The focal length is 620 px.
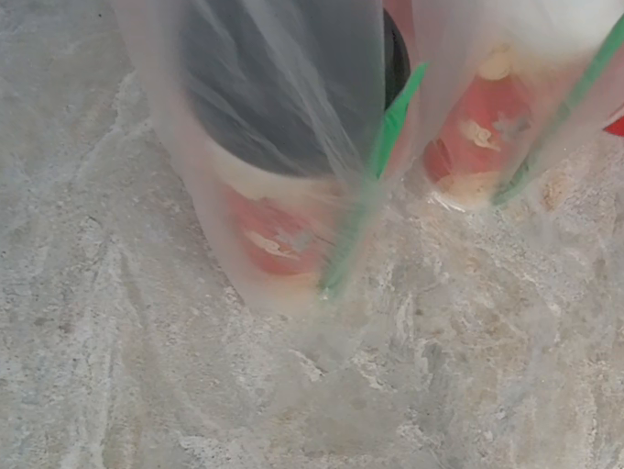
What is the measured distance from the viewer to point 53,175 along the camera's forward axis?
0.43m

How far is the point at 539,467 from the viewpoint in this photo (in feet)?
1.18

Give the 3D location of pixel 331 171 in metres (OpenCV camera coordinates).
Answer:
(0.009, -0.020, 0.231)

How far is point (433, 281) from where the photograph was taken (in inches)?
16.25

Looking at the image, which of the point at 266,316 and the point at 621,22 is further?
the point at 266,316

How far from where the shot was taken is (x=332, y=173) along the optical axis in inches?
9.16

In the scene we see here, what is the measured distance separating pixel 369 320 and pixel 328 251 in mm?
97

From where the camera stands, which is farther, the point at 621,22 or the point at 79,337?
the point at 79,337

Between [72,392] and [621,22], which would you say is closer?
[621,22]

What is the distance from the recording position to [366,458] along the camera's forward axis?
0.36 meters

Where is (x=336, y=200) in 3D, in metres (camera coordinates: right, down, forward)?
(0.012, -0.011, 0.253)

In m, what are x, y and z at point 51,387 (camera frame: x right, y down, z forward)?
(-0.139, 0.083, 0.373)

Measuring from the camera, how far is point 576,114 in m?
0.29

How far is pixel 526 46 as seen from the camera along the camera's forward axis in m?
0.29

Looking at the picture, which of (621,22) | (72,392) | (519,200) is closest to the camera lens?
(621,22)

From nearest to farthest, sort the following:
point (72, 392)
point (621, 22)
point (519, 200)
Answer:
point (621, 22) < point (72, 392) < point (519, 200)

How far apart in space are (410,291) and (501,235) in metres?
0.08

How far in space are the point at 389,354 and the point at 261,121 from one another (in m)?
0.20

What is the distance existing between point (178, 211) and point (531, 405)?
0.25m

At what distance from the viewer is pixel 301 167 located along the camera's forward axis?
0.24 m

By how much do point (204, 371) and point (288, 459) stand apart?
0.07m

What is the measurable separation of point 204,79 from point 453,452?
24.6 cm

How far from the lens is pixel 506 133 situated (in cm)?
34.9
